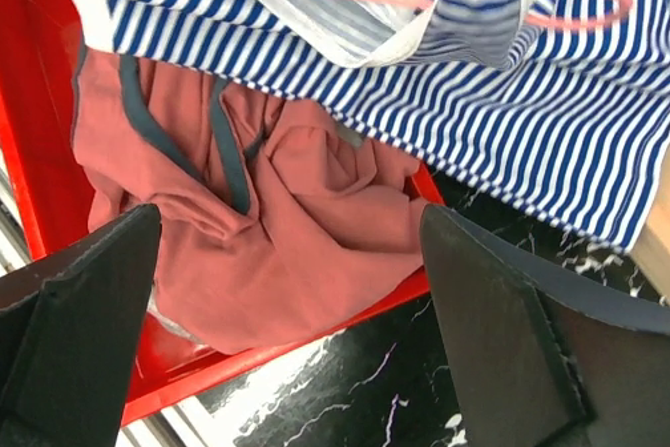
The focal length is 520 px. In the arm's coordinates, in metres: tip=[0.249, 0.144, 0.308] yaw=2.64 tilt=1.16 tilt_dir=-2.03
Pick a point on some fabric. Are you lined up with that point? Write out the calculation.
Fabric: pixel (291, 225)
Going straight down, the gripper lands at: (321, 261)
Offset right in the image ≈ -0.018 m
Offset up in the image ≈ 0.023 m
Image right, in the arm's axes = (cos(yaw), sin(yaw)) = (cos(2.64), sin(2.64)) = (-0.877, 0.481)
Image up, in the arm's axes = (-sin(yaw), cos(yaw)) = (-0.481, -0.877)
Move = offset right × image right + offset up × image up = -0.018 × (-0.877, 0.481) + 0.023 × (-0.481, -0.877) = (0.005, -0.029) m
Target = tip + move = (0.249, 0.144) + (0.005, -0.029) = (0.254, 0.115) m
Distance to move = √(0.005² + (-0.029)²) = 0.029 m
Lined up (within 0.02 m)? 0.029 ≥ 0.02, so no
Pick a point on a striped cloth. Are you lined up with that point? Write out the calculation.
Striped cloth: pixel (553, 121)
Going straight down, the gripper lands at: (321, 261)
Offset right in the image ≈ 0.163 m
Offset up in the image ≈ 0.095 m
Image right, in the arm's axes = (cos(yaw), sin(yaw)) = (cos(2.64), sin(2.64)) = (-0.877, 0.481)
Image up, in the arm's axes = (-sin(yaw), cos(yaw)) = (-0.481, -0.877)
Move = offset right × image right + offset up × image up = 0.163 × (-0.877, 0.481) + 0.095 × (-0.481, -0.877) = (-0.189, -0.005) m
Target = tip + move = (0.249, 0.144) + (-0.189, -0.005) = (0.060, 0.139) m
Distance to move = √((-0.189)² + (-0.005)²) = 0.189 m
Lined up (within 0.02 m)? 0.189 ≥ 0.02, so no
